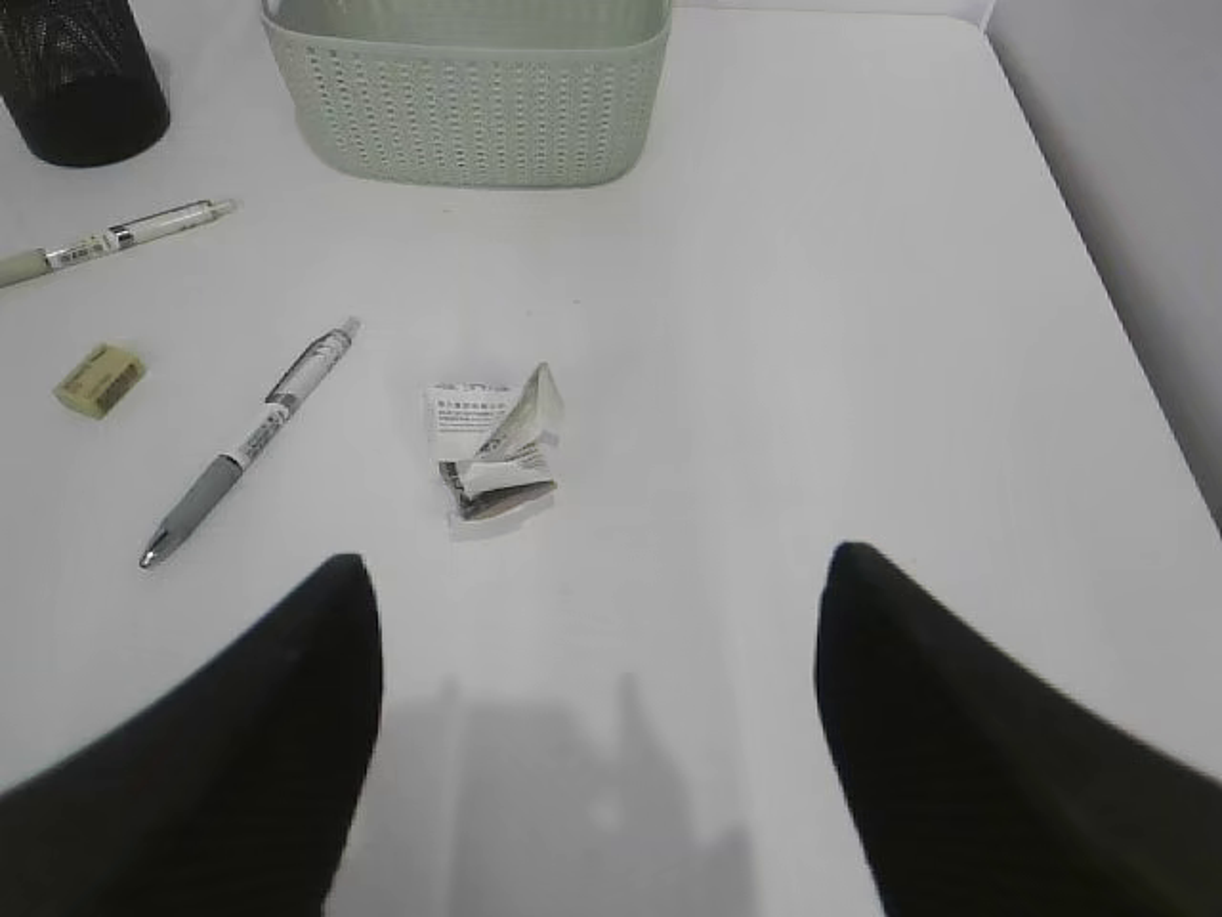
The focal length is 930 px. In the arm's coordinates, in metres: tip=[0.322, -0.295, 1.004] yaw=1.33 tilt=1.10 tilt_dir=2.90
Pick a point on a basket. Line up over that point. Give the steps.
Basket: at (468, 96)
Going straight down, the gripper lands: below the picture
Error right in the picture ≈ -0.060 m
Error up in the picture ≈ 0.365 m
Picture right, in the arm's axes = (cos(yaw), sin(yaw)) = (cos(1.33), sin(1.33)) = (0.238, 0.971)
Picture up, in the arm's axes = (-sin(yaw), cos(yaw)) = (-0.971, 0.238)
Move = error right · picture right + error up · picture up = -0.060 · (0.238, 0.971) + 0.365 · (-0.971, 0.238) = (-0.369, 0.029) m
Target = tip + move = (0.322, -0.295) + (-0.369, 0.029) = (-0.047, -0.266) m
Distance to move = √((-0.369)² + 0.029²) = 0.370 m
Lined up before the move (within 0.02 m)? 0.370 ≥ 0.02, so no
